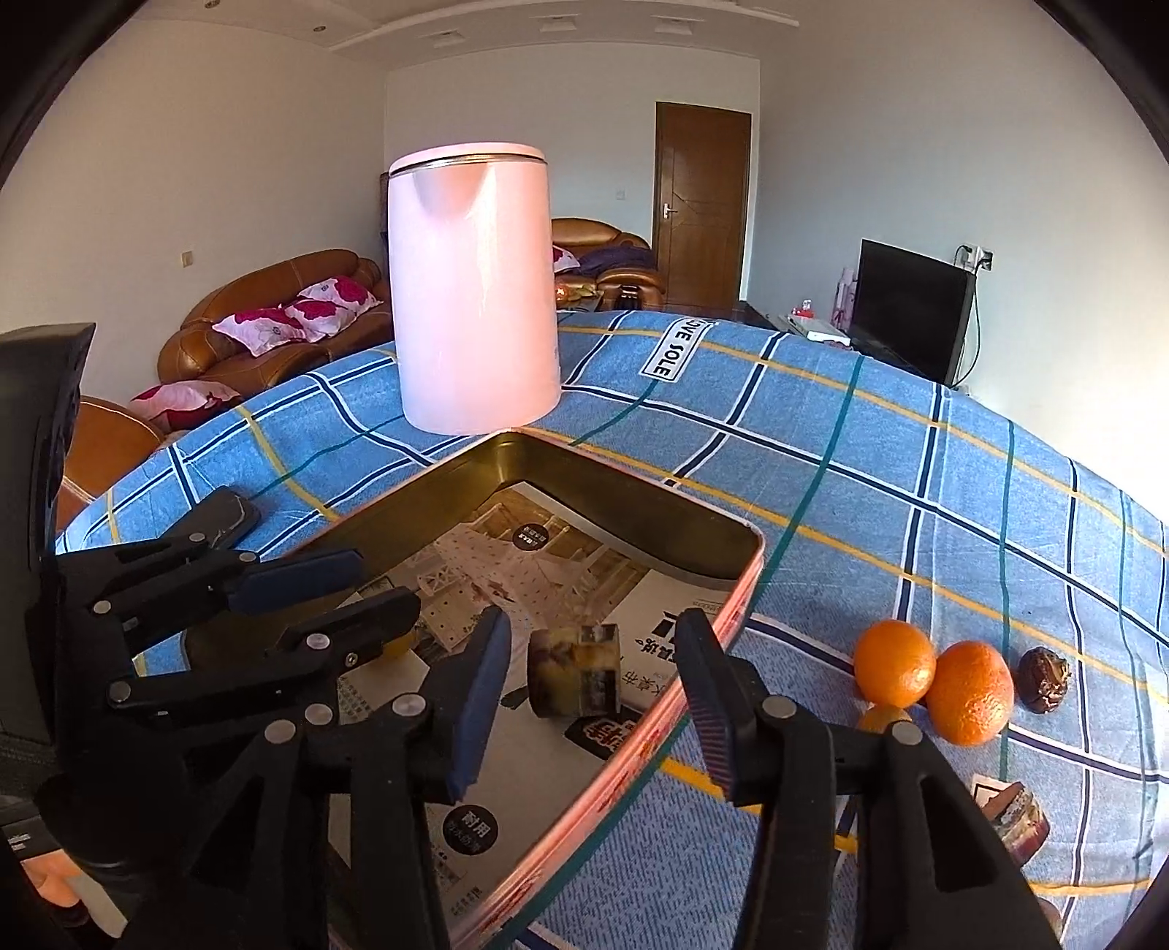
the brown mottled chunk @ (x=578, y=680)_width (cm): 3
